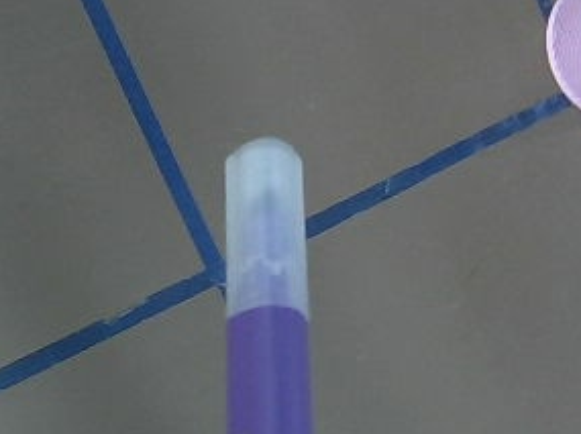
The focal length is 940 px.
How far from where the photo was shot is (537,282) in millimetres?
555

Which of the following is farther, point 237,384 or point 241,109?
point 241,109

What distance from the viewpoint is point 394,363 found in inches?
20.32

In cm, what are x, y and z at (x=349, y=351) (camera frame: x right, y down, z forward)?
(3.1, 7.2, 50.7)

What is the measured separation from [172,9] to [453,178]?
0.594 ft

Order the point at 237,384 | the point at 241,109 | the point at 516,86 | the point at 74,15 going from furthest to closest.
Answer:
1. the point at 516,86
2. the point at 241,109
3. the point at 74,15
4. the point at 237,384

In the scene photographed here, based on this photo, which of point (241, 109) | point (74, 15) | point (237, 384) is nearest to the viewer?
point (237, 384)

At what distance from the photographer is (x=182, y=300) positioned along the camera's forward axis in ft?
1.550

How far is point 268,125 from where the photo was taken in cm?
49.7

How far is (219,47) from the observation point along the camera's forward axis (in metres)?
0.489

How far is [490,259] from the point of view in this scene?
54.3cm

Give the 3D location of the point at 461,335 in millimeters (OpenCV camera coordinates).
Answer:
(95, 66, 533)

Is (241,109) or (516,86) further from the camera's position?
(516,86)

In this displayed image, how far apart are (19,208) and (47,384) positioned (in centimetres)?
8.6

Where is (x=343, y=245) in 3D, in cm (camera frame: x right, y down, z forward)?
(2.8, 1.6, 50.9)

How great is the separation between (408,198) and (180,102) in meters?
0.137

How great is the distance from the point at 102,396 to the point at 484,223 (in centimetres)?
23.5

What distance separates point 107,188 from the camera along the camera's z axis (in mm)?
462

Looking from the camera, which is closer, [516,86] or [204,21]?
[204,21]

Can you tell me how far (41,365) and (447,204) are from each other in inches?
9.40

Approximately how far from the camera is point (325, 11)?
514 millimetres

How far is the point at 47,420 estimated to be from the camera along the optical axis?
0.443 metres

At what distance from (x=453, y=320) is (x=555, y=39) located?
0.561 ft
